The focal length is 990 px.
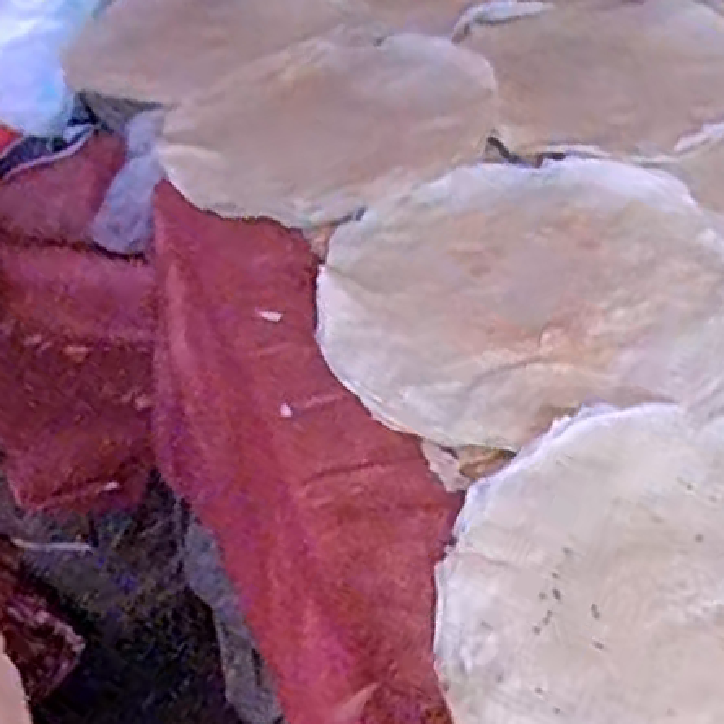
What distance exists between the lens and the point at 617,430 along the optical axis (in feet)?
2.207

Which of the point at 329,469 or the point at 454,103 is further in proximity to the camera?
the point at 454,103

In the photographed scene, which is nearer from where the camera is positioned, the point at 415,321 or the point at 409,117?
the point at 415,321

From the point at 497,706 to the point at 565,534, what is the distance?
0.421 ft

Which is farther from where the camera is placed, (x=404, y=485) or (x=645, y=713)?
(x=404, y=485)

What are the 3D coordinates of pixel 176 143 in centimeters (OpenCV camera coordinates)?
(-19.8, -23.2, 107.4)

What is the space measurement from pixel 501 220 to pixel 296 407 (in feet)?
0.934

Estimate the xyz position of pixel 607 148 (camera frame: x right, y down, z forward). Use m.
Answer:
(0.249, -0.216, 1.006)

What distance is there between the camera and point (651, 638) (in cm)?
56.5

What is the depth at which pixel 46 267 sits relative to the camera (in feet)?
4.740

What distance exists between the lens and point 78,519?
50.32 inches

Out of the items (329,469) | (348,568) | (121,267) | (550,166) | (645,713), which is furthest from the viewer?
(121,267)

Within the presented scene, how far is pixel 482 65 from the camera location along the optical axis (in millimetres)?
1097

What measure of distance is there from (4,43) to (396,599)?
3.779 feet

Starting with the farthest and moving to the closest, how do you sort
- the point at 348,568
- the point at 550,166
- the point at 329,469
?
the point at 550,166, the point at 329,469, the point at 348,568

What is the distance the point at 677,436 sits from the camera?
0.678 metres

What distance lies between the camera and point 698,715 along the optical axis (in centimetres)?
52.3

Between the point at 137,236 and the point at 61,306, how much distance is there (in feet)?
1.254

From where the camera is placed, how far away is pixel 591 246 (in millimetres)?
852

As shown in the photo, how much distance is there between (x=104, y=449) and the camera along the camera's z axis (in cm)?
126.9

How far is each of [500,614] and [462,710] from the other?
0.067 meters

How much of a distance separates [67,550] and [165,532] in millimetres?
127

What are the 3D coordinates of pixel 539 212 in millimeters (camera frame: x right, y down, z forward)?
(161, -135, 898)
